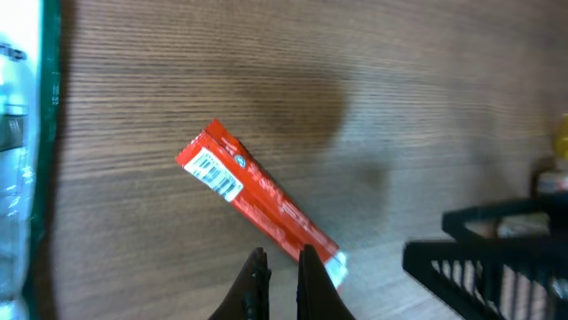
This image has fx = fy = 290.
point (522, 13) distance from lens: 29.0 cm.
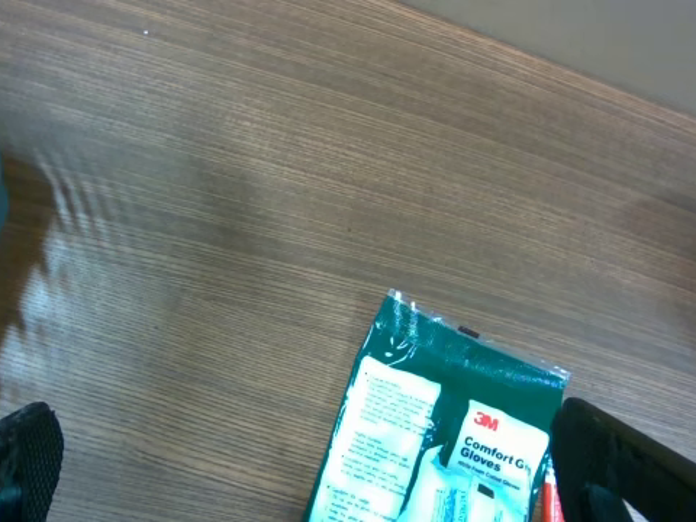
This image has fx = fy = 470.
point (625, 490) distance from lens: 7.6 cm.
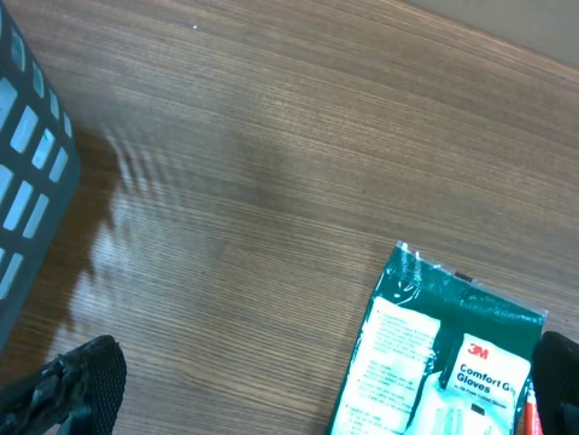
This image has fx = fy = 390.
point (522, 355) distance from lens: 28.0 cm.
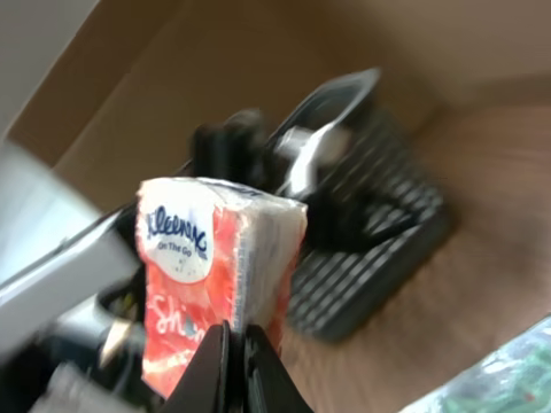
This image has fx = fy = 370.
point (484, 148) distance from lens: 71.5 cm.
